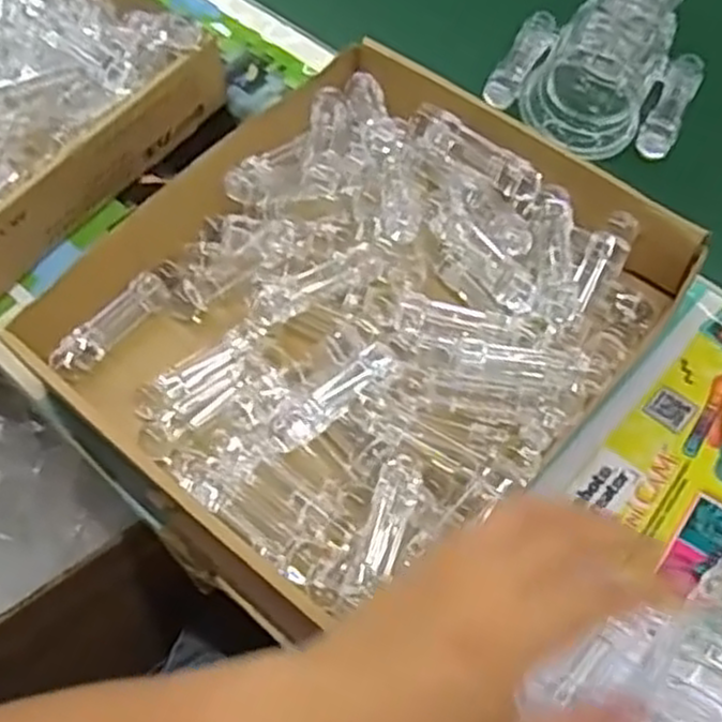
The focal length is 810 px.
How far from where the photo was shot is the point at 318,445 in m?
0.447

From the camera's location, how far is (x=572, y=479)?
1.461 feet

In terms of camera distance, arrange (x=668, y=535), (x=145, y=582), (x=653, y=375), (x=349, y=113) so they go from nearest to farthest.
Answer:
(x=668, y=535) → (x=653, y=375) → (x=349, y=113) → (x=145, y=582)

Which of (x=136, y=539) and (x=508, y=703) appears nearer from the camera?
(x=508, y=703)

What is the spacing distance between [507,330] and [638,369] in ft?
0.293

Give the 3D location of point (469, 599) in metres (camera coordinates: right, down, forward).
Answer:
(0.036, 0.079, 0.265)

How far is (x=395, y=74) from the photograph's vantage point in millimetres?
550

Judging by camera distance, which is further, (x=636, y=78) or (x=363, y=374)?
(x=636, y=78)

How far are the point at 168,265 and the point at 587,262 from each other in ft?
0.833

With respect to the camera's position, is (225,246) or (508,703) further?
(225,246)

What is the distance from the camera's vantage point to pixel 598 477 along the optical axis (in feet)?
1.460

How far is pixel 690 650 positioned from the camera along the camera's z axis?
34.6 centimetres

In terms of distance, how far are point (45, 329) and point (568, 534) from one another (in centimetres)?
33.0

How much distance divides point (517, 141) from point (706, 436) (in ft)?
0.695

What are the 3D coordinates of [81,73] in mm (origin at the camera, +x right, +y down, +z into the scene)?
(-189, -194, 564)

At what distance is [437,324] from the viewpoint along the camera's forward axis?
479 mm

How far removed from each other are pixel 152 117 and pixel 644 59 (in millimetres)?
339

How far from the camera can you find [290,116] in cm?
54.3

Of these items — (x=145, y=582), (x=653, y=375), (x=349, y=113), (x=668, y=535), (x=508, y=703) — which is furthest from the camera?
(x=145, y=582)

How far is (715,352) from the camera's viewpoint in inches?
18.82

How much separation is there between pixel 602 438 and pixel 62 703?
307mm

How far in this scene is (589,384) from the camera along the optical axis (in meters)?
0.432

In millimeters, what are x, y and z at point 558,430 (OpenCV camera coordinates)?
(105, 37, 429)
